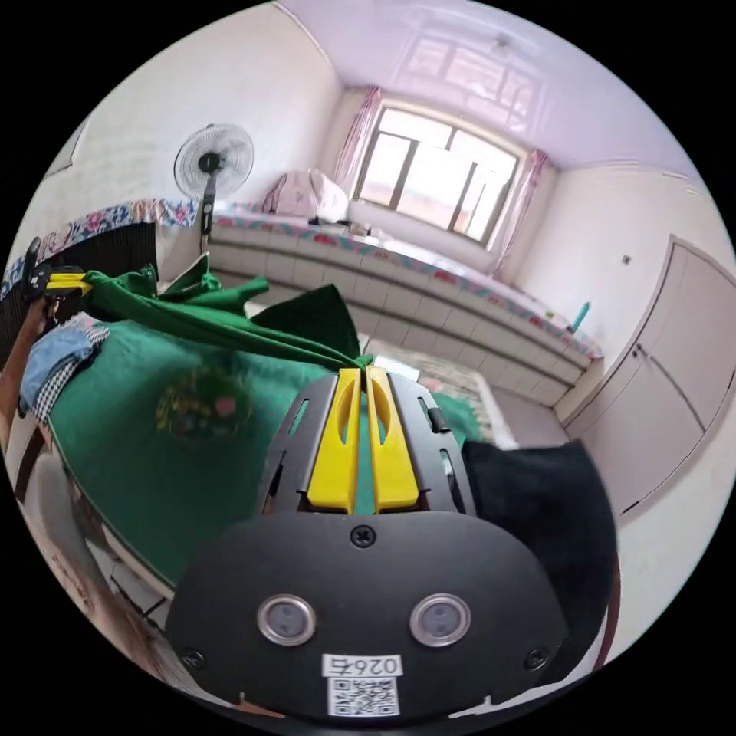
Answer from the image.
### Tell me which of the point at (545, 283) and the point at (396, 487) sits nearer to the lens. Reply in plain English.
Between the point at (396, 487) and the point at (545, 283), the nearer to the camera turns out to be the point at (396, 487).

### is the point at (398, 330) behind the point at (499, 245) depth-wise
no

### the point at (545, 263) further than 1.4 m from cam
yes

